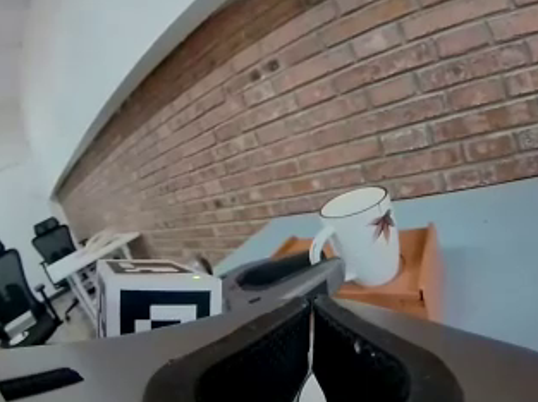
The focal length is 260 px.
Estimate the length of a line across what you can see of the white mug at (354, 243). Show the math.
Real size ≈ 10.1 cm
Edge pixels: (354, 189), (354, 280)
Size in pixels = 280 − 189 = 91 px
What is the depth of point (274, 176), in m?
0.801
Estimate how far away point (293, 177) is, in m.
0.766
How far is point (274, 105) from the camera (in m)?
0.717
